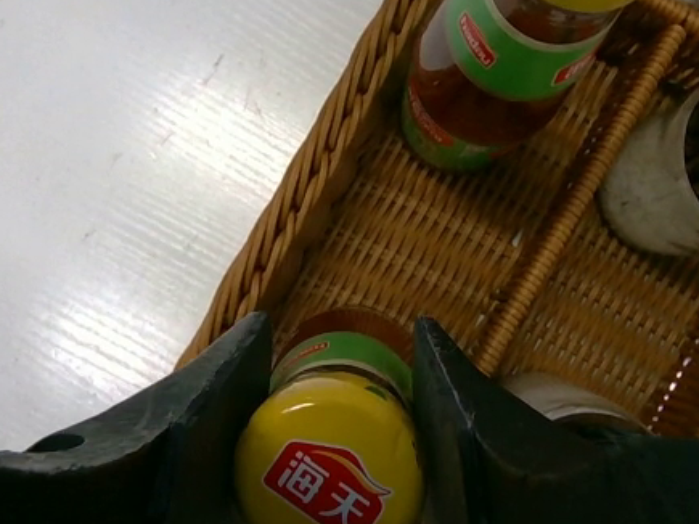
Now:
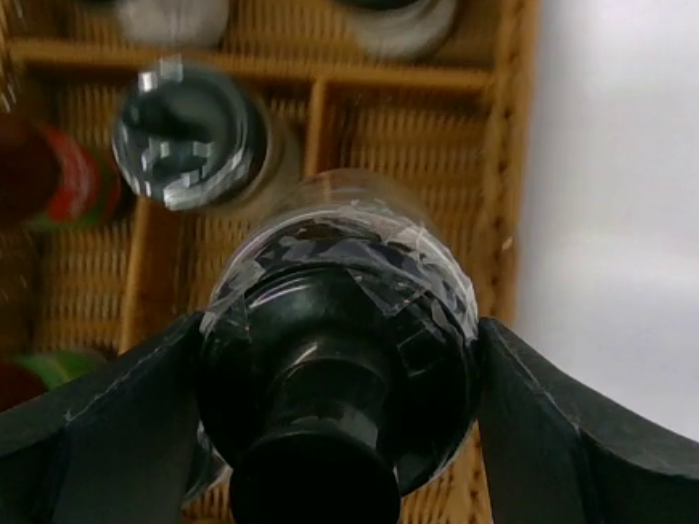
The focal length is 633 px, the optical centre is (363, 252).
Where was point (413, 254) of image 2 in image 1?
moved
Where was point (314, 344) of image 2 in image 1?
moved
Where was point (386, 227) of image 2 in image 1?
moved
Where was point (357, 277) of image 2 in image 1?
moved
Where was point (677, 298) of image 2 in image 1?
out of view
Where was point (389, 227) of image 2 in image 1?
moved
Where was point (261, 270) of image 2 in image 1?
moved
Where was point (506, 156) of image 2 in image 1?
out of view
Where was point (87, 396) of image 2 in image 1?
on the gripper
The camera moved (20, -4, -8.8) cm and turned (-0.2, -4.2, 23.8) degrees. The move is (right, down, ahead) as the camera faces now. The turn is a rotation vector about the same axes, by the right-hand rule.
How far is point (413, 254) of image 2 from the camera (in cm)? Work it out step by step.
Same point in image 1: it moved, so can't triangulate
Depth by eye ≈ 13.0 cm
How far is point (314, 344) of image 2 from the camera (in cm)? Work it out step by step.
Same point in image 1: it moved, so can't triangulate
Depth by eye ≈ 11.4 cm
